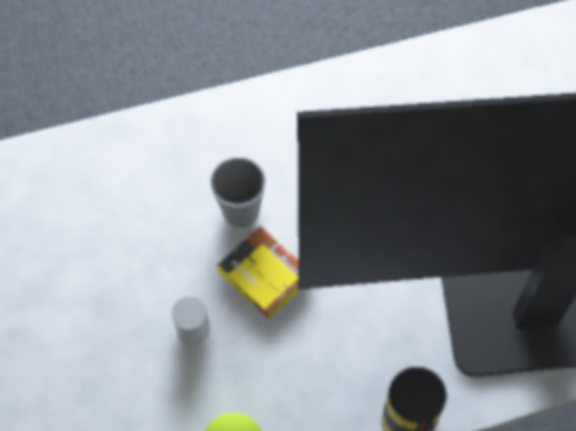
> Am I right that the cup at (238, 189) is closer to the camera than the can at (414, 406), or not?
No.
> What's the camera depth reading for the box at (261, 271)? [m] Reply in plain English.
The image puts the box at (261, 271) at a depth of 1.34 metres.
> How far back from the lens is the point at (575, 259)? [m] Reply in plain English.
From the lens, the point at (575, 259) is about 1.13 metres away.
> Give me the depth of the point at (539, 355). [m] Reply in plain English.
Measured from the camera, the point at (539, 355) is 1.30 metres away.
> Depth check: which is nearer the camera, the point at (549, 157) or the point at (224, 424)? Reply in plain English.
For the point at (549, 157) versus the point at (224, 424), closer to the camera is the point at (549, 157).
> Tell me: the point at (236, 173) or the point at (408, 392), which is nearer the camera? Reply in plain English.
Of the point at (408, 392) and the point at (236, 173), the one nearer the lens is the point at (408, 392).
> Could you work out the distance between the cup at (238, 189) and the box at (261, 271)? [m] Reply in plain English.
A straight line from the cup at (238, 189) to the box at (261, 271) would be 0.12 metres long.
